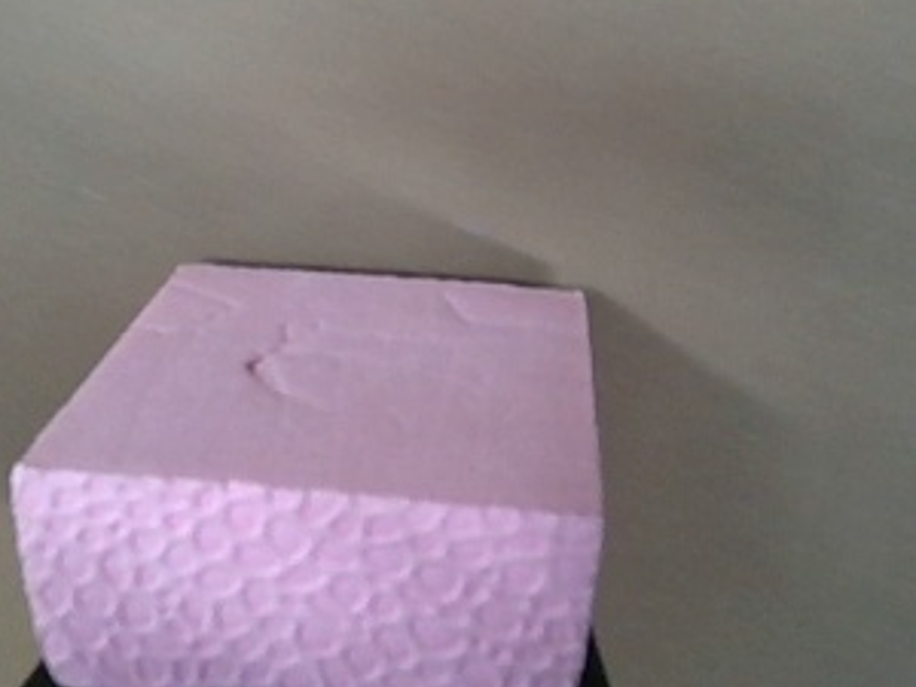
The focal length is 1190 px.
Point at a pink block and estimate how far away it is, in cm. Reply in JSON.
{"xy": [312, 502], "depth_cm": 11.5}
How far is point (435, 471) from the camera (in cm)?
12.0
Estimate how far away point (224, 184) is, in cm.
17.9
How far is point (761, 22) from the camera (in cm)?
16.2
